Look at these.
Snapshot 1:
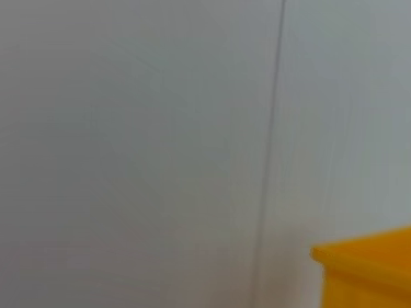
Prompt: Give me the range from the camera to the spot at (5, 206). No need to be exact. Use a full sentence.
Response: The spot at (5, 206) has a depth from the camera of 38 cm.

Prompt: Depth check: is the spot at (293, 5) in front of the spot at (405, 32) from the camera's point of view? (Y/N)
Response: Y

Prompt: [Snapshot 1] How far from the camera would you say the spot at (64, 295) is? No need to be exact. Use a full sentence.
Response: The photo places the spot at (64, 295) at a depth of 42 cm.

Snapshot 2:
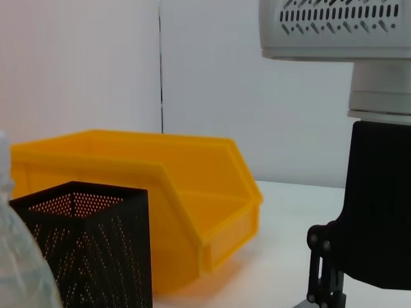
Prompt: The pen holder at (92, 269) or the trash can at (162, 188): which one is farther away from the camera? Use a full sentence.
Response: Comparing how far the pen holder at (92, 269) and the trash can at (162, 188) are from the camera, the farther is the trash can.

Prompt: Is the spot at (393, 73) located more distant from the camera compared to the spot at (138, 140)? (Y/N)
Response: N

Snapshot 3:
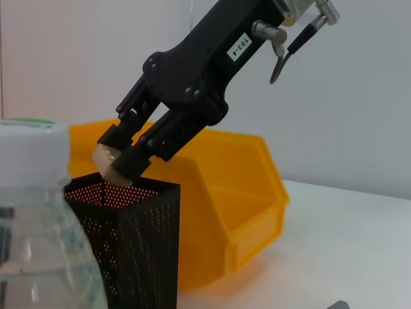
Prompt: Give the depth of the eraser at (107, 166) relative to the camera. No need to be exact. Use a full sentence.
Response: In this image, the depth of the eraser at (107, 166) is roughly 35 cm.

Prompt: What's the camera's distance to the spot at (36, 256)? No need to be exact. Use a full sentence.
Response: The spot at (36, 256) lies at roughly 16 cm from the camera.

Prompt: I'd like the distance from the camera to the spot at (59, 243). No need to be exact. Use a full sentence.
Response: The estimated depth of the spot at (59, 243) from the camera is 16 cm.

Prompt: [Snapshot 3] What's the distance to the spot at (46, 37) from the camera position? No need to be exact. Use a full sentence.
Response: The camera is separated from the spot at (46, 37) by 57 cm.

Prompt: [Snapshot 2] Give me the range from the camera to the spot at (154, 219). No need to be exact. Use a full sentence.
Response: The z-distance from the camera to the spot at (154, 219) is 41 cm.

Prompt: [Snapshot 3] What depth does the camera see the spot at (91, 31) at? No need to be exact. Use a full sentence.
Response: The spot at (91, 31) has a depth from the camera of 64 cm.

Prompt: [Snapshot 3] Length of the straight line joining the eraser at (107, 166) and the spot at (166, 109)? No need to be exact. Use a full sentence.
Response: Taking depth into account, the eraser at (107, 166) and the spot at (166, 109) are 48 cm apart.

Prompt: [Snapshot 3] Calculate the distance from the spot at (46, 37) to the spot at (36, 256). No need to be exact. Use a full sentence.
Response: A straight line from the spot at (46, 37) to the spot at (36, 256) would be 46 cm long.

